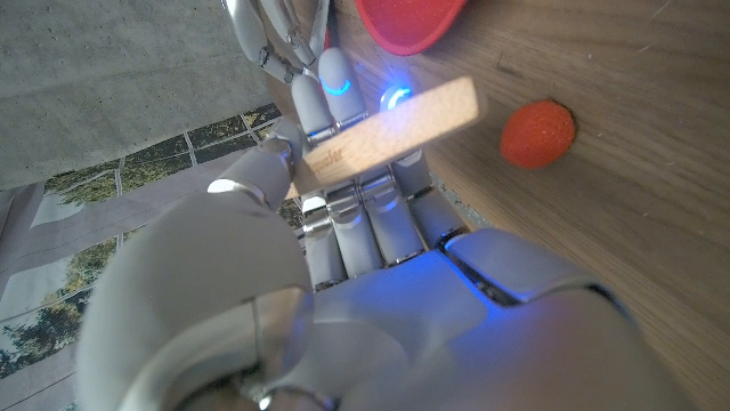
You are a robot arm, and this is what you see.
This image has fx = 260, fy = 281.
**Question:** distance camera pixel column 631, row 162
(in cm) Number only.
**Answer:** 15.7

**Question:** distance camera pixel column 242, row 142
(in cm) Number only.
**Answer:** 86.4

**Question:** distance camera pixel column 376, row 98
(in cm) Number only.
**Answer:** 36.9

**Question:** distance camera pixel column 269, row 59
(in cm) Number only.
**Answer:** 35.7

